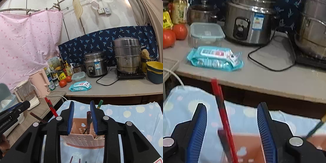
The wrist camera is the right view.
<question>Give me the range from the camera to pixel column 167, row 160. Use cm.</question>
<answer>7.1 cm</answer>
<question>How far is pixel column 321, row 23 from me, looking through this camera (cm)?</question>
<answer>67.5 cm</answer>
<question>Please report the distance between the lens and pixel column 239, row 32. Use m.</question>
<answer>0.812 m</answer>
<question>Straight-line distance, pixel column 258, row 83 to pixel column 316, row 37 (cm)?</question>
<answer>33.8 cm</answer>
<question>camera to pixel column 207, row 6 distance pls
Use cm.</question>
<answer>96.7 cm</answer>
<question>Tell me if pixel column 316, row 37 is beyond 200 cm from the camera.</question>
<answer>nope</answer>
